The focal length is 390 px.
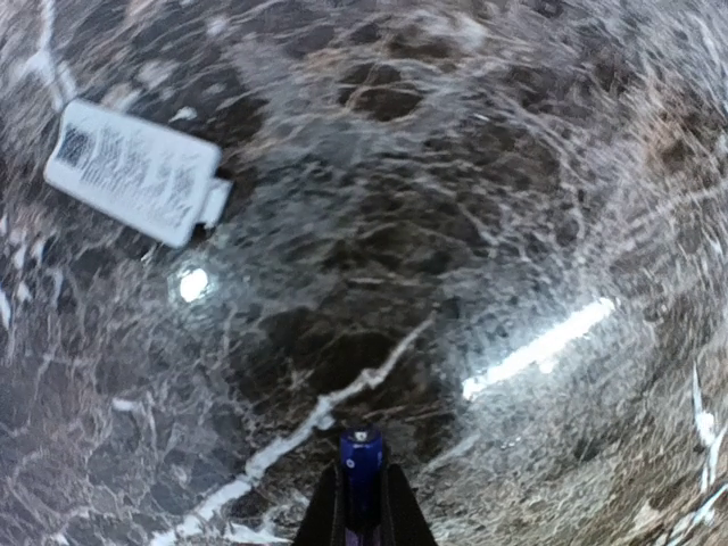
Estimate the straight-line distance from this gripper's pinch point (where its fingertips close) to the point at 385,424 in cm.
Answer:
1.7

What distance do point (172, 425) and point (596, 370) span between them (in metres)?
0.119

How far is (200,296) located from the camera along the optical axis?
9.1cm

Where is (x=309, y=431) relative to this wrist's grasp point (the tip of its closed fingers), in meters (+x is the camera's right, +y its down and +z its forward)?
(-0.014, -0.014, 0.003)

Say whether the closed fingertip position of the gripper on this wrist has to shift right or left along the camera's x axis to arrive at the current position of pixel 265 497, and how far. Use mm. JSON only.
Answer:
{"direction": "left", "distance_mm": 28}

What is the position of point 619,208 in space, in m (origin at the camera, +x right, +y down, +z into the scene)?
(0.071, -0.018, 0.087)

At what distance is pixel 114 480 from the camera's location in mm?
99

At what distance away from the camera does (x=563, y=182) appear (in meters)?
0.086

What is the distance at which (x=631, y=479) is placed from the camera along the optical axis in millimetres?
98

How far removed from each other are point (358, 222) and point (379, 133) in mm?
21

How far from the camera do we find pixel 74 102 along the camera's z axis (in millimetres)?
82

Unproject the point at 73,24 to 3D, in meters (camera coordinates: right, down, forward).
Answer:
(-0.086, -0.076, 0.080)

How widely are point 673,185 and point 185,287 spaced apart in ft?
0.452

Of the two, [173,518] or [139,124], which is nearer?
[139,124]

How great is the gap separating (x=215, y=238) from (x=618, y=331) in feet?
0.358

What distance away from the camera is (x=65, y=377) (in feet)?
0.310

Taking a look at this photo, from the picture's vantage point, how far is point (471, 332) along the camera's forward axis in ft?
0.299

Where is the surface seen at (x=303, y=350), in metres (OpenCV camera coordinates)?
(-0.012, 0.018, 0.092)

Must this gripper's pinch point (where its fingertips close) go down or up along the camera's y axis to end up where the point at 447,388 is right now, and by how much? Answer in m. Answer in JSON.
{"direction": "up", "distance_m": 0.026}

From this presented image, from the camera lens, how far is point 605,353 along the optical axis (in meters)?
0.092

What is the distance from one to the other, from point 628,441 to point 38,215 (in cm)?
19.5

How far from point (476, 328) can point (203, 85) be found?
90 millimetres

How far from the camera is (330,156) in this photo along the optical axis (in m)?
0.086
